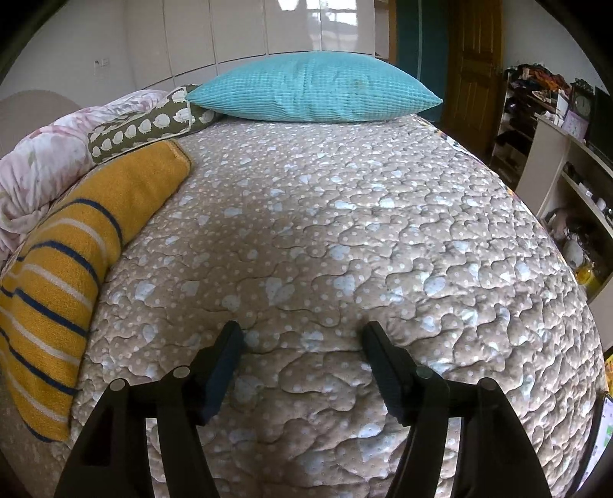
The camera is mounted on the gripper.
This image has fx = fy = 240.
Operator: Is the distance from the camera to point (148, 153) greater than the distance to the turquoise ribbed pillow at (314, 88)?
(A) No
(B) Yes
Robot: (A)
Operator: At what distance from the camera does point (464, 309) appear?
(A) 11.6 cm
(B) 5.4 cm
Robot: (A)
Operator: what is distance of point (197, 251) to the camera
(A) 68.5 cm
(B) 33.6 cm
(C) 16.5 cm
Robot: (C)
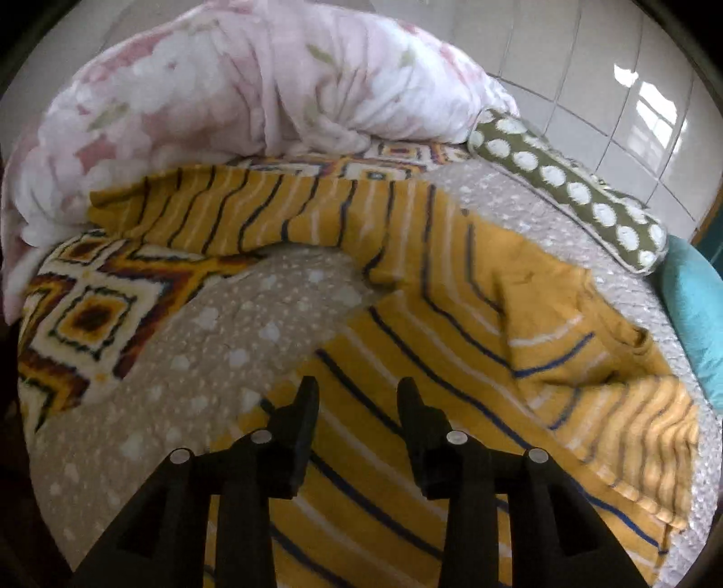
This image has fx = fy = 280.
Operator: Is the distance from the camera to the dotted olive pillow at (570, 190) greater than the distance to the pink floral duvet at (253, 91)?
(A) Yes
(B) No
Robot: (A)
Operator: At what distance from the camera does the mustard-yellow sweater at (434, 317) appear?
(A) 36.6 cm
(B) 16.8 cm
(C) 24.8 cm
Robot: (B)
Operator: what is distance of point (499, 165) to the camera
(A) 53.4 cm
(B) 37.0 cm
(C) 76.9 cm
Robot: (B)
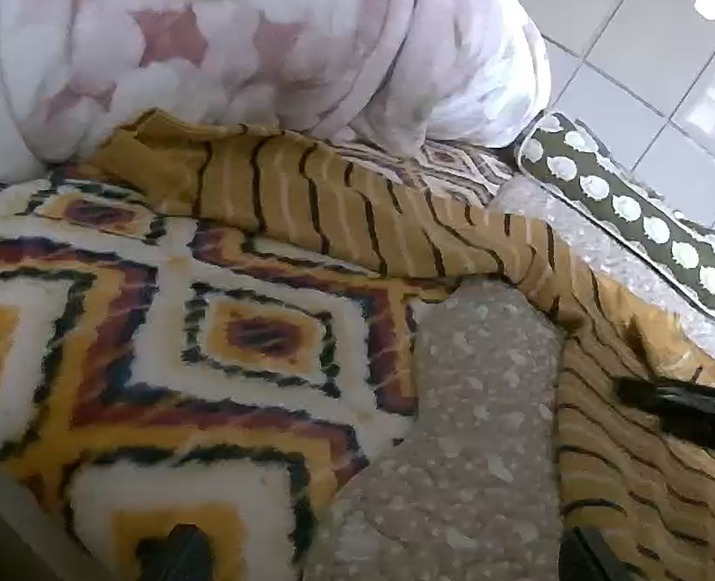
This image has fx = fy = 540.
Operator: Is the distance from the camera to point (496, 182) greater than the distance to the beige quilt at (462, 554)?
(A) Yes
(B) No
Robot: (A)
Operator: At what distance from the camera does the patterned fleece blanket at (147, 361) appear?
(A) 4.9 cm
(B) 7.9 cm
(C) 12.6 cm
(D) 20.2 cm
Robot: (D)
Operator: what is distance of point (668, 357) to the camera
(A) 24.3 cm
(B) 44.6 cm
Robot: (B)
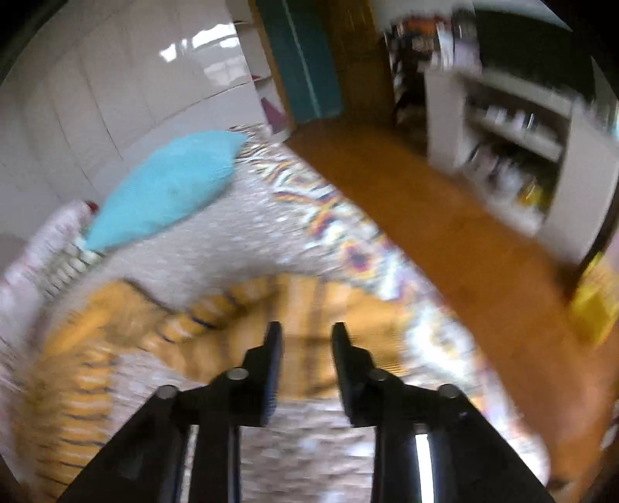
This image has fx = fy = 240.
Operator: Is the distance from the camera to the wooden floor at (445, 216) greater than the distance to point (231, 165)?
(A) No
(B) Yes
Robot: (B)
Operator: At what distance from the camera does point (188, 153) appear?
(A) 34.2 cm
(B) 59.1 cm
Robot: (A)
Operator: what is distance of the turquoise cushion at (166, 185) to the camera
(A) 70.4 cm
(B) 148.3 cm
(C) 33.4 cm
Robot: (C)
